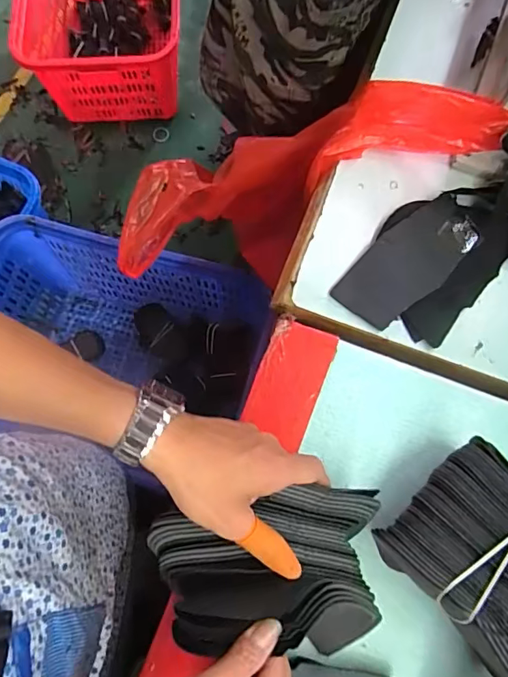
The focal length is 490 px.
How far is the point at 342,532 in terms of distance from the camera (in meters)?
0.363

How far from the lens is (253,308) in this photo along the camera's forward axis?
1.118 meters

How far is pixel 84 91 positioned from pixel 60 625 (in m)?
1.313

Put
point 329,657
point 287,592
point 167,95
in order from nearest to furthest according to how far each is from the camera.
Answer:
1. point 287,592
2. point 329,657
3. point 167,95

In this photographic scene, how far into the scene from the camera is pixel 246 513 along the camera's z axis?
320 mm

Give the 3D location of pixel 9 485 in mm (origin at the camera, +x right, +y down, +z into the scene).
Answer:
(-177, 106, 352)

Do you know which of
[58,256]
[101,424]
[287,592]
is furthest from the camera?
[58,256]

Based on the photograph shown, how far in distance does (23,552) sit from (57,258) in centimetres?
89.4

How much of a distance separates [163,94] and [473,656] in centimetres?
137.6

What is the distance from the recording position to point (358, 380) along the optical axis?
45.6cm

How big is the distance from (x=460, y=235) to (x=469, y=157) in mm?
89

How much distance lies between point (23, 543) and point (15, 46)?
1.293 meters

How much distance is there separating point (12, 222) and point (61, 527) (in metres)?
0.825

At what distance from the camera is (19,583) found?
1.065ft

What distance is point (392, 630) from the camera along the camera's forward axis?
409 mm

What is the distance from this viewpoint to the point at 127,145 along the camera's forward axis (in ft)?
4.664

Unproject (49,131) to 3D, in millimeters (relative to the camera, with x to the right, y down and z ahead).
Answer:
(-603, -611, 1440)

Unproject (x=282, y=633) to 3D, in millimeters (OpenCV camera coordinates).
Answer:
(20, 204, 336)

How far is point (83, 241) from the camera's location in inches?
40.91

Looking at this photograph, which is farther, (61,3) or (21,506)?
(61,3)

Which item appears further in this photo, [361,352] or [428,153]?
[428,153]

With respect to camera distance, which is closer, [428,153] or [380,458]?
[380,458]

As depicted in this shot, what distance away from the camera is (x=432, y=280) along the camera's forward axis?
481 mm
